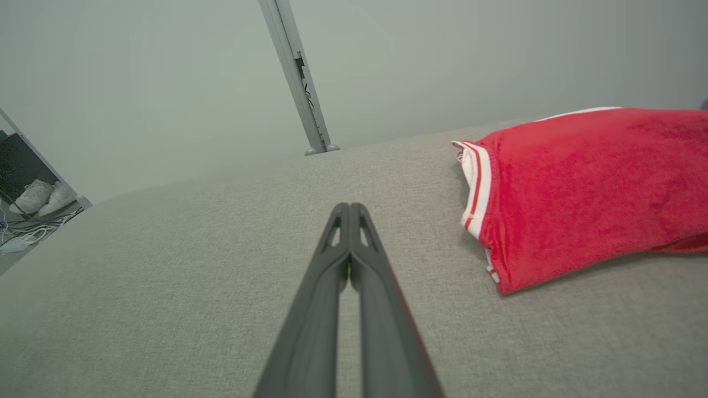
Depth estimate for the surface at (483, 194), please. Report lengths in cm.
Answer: 23.7 centimeters
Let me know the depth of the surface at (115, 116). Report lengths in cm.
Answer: 83.5 centimeters
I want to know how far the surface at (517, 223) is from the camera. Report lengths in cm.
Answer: 21.8 centimeters
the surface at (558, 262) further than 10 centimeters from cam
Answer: Yes
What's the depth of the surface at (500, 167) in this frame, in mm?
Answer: 246 millimeters
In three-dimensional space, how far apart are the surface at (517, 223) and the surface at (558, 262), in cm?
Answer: 3.9 centimeters
